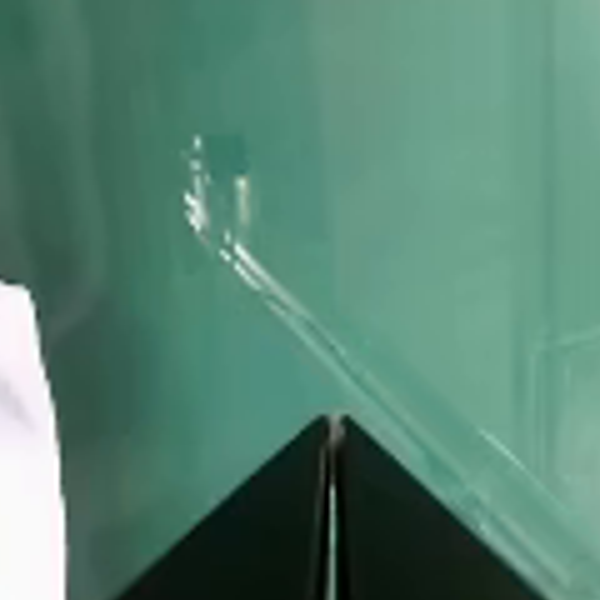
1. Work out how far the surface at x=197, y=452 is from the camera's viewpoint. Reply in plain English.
353 mm or so.
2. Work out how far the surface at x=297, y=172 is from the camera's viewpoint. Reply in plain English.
330 mm or so.
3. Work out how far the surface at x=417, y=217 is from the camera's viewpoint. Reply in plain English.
350 mm or so.
